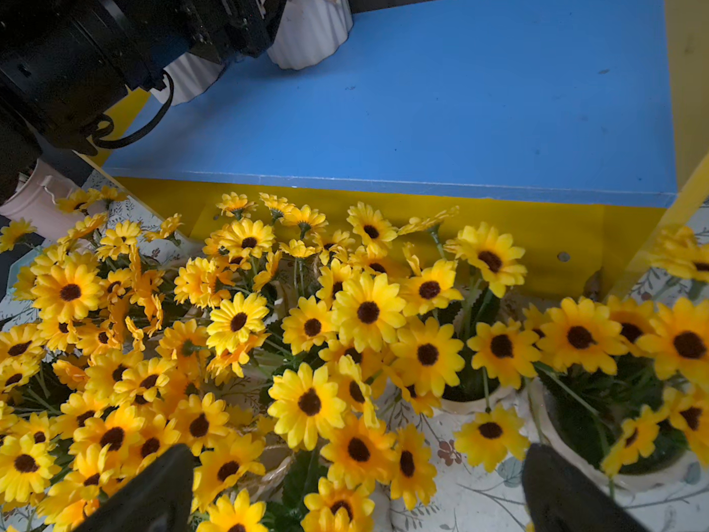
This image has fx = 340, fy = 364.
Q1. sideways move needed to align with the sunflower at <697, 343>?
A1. That's 5.5 inches to the right.

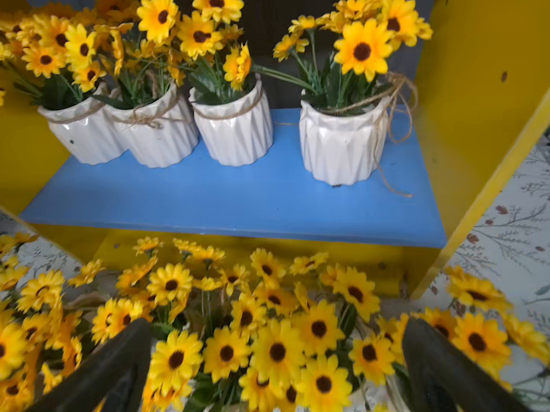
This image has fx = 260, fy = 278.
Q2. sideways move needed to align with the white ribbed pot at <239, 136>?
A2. That's 2.0 inches to the left.

